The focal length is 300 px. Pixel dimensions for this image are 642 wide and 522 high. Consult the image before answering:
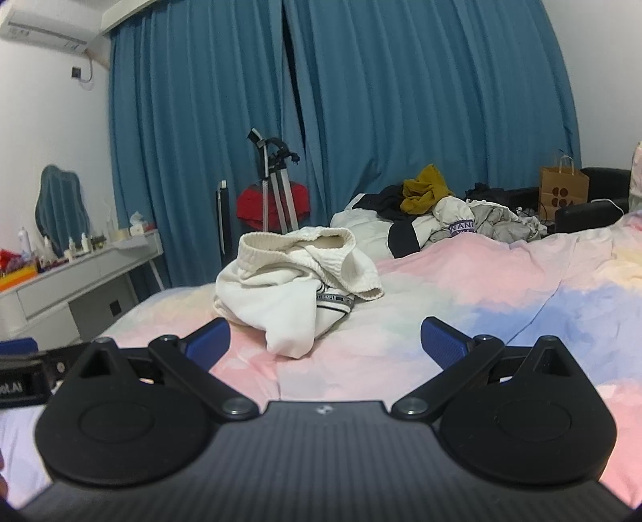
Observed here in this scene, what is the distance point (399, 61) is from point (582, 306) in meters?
1.60

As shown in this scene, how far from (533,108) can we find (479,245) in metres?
1.44

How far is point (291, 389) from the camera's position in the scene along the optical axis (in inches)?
12.57

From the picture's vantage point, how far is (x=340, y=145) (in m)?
1.58

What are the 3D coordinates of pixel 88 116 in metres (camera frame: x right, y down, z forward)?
(-1.722, -0.998, 1.453)

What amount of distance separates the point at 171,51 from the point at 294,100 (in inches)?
40.81

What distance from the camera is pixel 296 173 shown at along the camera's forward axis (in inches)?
65.31

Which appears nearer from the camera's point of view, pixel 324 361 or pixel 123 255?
pixel 324 361

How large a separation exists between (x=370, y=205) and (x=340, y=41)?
1010mm

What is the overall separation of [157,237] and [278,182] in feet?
3.33

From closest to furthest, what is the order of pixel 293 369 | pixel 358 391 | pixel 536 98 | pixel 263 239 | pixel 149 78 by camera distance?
pixel 358 391, pixel 293 369, pixel 263 239, pixel 536 98, pixel 149 78

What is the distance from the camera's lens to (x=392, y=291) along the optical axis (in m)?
0.49

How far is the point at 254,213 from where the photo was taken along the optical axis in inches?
63.05

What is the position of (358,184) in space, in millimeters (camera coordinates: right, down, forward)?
(173, -387, 1607)

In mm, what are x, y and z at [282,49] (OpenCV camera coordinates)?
(-269, -1236, 1479)

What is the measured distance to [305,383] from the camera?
0.33 meters

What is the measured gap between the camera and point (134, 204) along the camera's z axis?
6.048 ft

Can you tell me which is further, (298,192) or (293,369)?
(298,192)

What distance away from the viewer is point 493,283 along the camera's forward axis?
0.43m

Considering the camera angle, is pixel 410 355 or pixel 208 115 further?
pixel 208 115

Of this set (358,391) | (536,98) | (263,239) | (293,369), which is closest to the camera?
(358,391)

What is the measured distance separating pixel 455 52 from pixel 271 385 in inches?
72.67

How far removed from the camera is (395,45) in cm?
137.6
